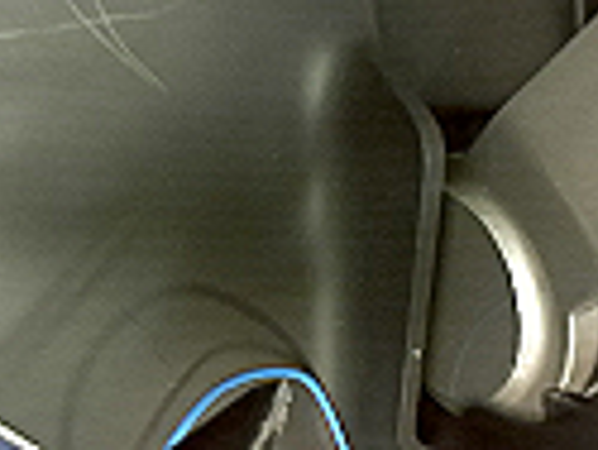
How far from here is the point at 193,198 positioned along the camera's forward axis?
18.1 cm

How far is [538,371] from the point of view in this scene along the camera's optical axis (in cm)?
15.4

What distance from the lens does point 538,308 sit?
150 millimetres

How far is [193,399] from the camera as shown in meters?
0.20

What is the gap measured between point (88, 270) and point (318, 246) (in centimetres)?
9.6

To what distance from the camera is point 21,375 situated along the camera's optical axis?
6.52 inches

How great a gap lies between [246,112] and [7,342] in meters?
0.12

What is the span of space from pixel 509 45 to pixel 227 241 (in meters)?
0.22

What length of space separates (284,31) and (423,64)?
96mm

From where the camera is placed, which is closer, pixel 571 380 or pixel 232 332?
pixel 571 380

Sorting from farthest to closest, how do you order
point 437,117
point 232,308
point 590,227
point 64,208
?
point 437,117, point 232,308, point 64,208, point 590,227

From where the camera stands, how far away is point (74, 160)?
0.530 feet

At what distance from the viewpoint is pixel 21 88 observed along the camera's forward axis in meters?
0.15

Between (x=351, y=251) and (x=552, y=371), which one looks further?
(x=351, y=251)

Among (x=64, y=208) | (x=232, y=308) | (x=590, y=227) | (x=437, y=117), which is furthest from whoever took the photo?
(x=437, y=117)

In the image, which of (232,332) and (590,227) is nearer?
(590,227)

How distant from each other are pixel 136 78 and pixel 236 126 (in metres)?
0.04

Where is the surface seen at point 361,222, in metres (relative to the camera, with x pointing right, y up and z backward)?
(0.028, 0.001, -0.194)

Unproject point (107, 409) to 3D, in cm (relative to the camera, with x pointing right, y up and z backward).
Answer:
(-7.9, -7.7, -18.2)

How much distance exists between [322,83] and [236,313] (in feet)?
0.36

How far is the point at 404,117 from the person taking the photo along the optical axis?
0.17 m

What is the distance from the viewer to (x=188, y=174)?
0.18 metres

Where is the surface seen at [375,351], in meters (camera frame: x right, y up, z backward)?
(0.038, -0.062, -0.207)
